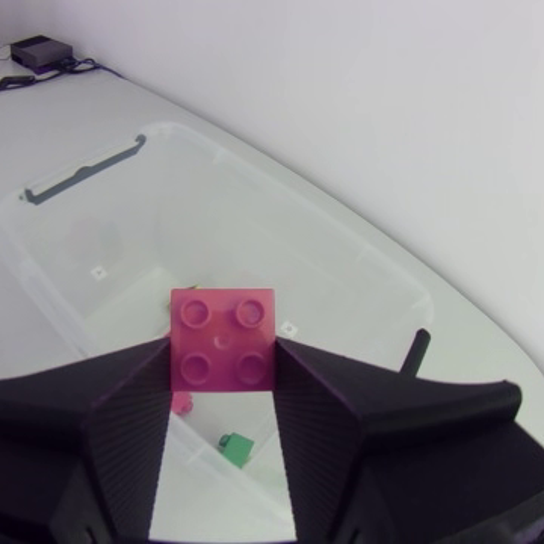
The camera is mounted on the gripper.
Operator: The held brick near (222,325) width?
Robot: Around 2.9 cm across.
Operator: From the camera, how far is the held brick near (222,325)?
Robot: Estimated at 9.7 cm.
